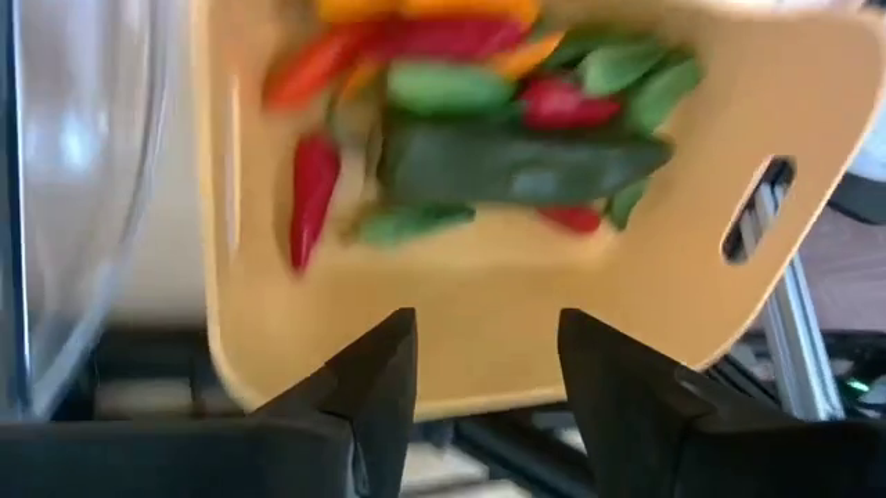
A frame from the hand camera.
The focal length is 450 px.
What forward distance along the gripper's axis separates the fingertips from the yellow basket near (457, 298)?
Options: 0.039 metres | 0.059 metres | 0.088 metres
0.088 metres
How far must the arm move sideways so the gripper is aligned with the yellow basket near (457, 298)?
0.006 metres to the left.
